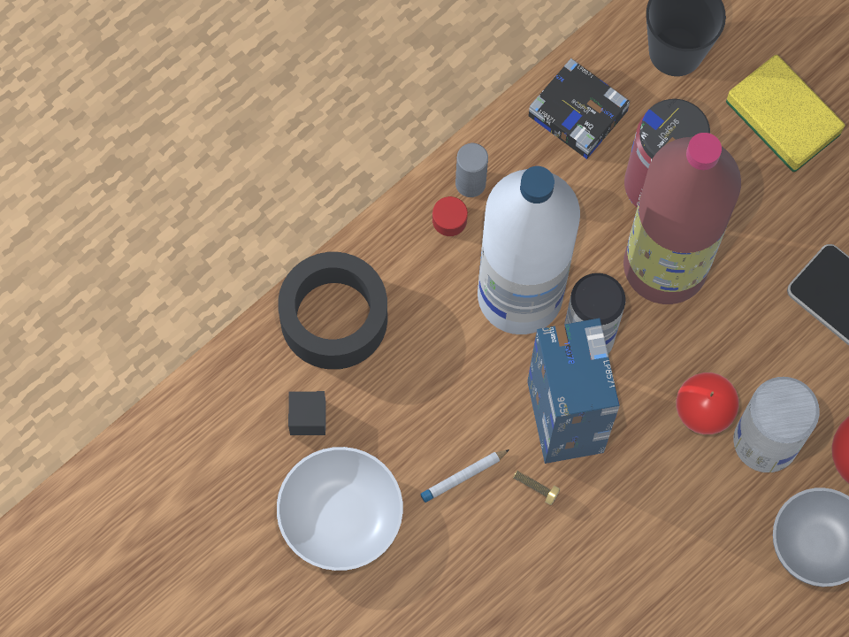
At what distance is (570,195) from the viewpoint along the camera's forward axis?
203.5 centimetres

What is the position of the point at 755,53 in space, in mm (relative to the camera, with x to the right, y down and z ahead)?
(353, -282, 2352)

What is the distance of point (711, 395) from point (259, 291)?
103.2 centimetres

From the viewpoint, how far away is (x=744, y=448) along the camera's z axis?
7.138 ft

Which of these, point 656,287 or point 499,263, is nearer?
point 499,263

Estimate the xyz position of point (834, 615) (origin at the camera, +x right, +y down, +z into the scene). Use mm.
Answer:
(402, 291, 2164)

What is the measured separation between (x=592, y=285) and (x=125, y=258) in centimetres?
111.0

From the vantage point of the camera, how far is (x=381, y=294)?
7.262ft

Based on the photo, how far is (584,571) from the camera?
2.176 metres

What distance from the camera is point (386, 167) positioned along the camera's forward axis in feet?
10.234

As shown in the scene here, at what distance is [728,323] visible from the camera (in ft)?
7.406

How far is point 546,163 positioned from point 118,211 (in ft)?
3.156

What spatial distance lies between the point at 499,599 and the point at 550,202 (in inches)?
16.57

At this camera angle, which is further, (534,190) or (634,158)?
(634,158)

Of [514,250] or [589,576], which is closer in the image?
[514,250]

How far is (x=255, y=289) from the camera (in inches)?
120.50

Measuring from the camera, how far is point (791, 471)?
2209 millimetres
